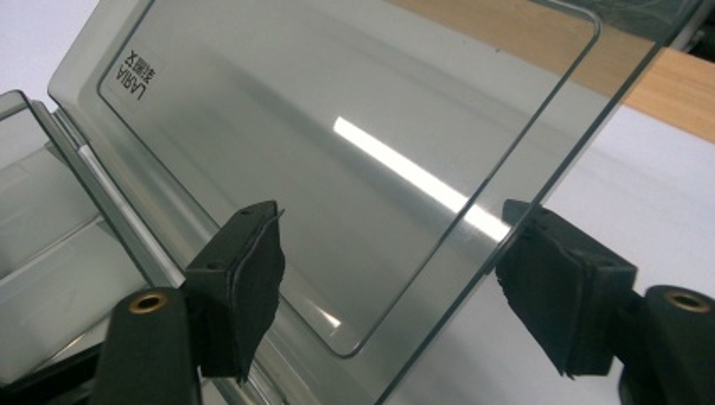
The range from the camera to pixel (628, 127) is 177 millimetres.
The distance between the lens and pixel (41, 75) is 235 millimetres.
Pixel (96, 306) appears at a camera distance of 127 millimetres.
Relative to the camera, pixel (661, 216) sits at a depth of 149 millimetres.
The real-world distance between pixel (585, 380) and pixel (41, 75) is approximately 330 millimetres.
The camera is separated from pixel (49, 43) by 257 millimetres.
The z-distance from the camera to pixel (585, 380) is 109 millimetres.
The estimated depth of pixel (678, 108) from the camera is 204 millimetres.
